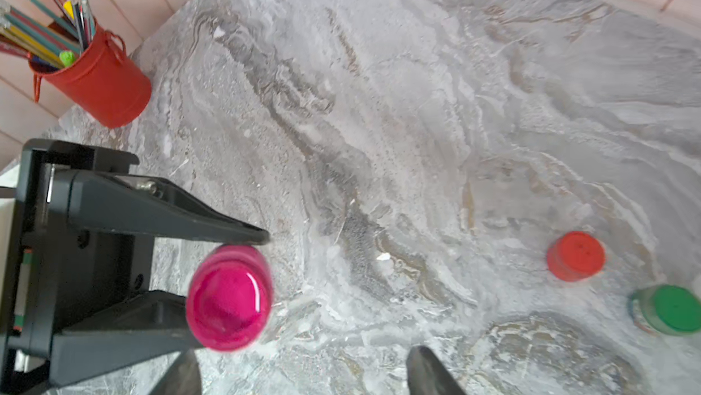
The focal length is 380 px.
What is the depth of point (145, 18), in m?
0.657
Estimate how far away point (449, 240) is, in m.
0.368
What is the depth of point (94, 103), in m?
0.497
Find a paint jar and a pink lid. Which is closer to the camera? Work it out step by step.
Paint jar: pixel (667, 308), depth ≈ 27.6 cm
Pink lid: pixel (229, 298), depth ≈ 15.4 cm
Compare the depths: 15.4 < 27.6
Closer to the camera: pink lid
